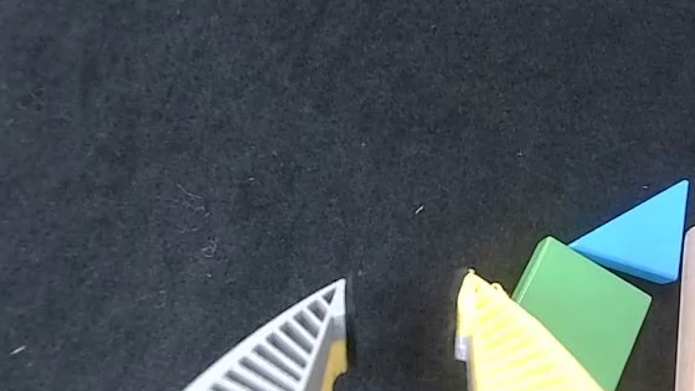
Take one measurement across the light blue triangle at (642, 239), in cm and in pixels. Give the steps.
Actual span ≈ 2.4 cm
Edges: (627, 211), (667, 282)
Apparent span = √((667 - 627)² + (282 - 211)²) = 81 px
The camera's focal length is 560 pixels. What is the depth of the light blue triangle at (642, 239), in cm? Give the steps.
Depth = focal length × actual span / apparent span = 560 × 2.4 / 81 = 16.6 cm
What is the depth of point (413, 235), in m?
0.170
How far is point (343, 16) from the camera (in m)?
0.192
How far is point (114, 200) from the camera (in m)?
0.163
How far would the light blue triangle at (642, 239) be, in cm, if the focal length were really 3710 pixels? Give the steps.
Depth = focal length × actual span / apparent span = 3710 × 2.4 / 81 = 109.9 cm
